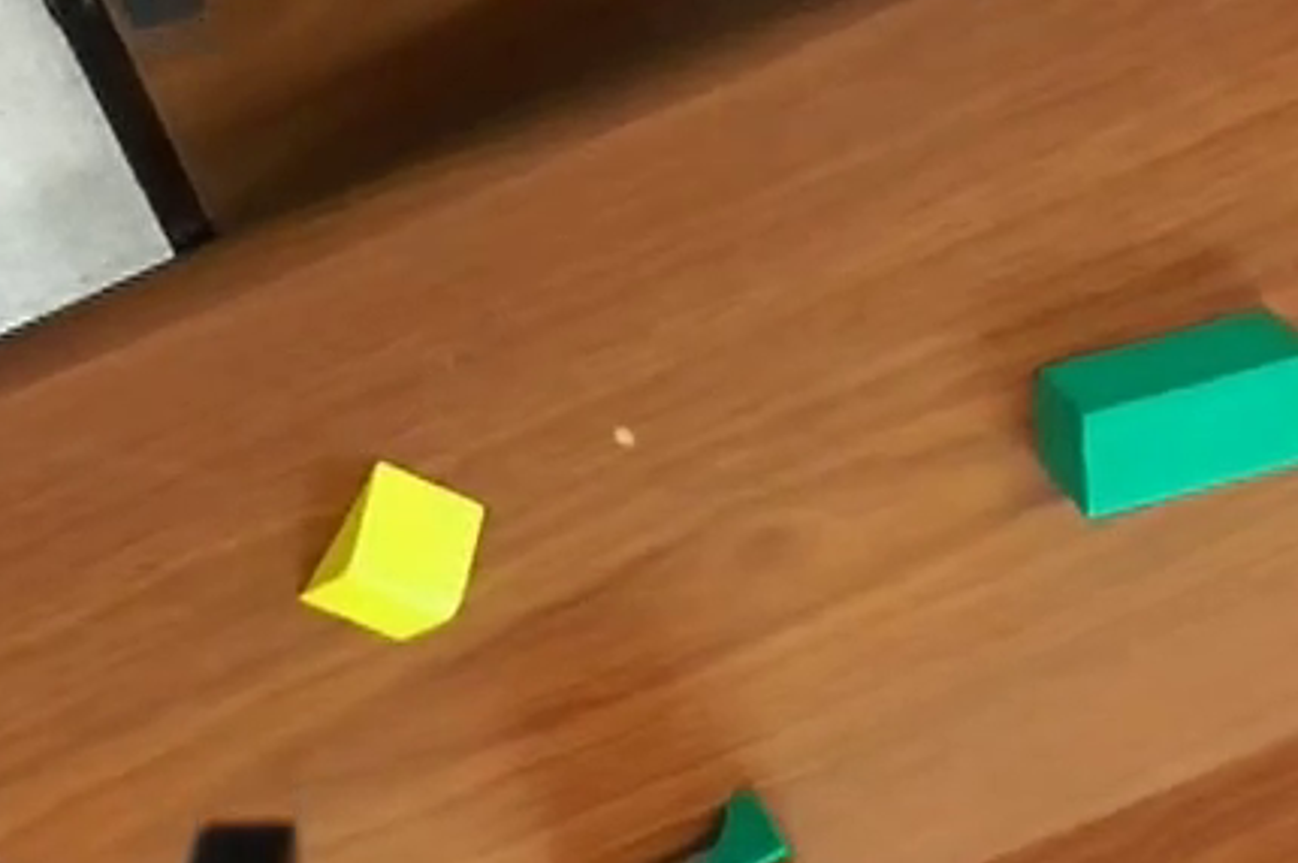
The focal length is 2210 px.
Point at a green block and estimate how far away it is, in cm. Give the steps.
Position in the image: (1175, 414)
Edge pixels: (1161, 335), (1203, 489)
Size in the image = √((1203 − 1161)² + (489 − 335)²) = 160 px
Actual size ≈ 3.9 cm
Depth = focal length × actual size / size in the image = 2210 × 3.9 / 160 = 53.9 cm
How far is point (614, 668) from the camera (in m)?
0.572
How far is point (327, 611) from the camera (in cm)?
54.1
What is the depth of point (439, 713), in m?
0.569
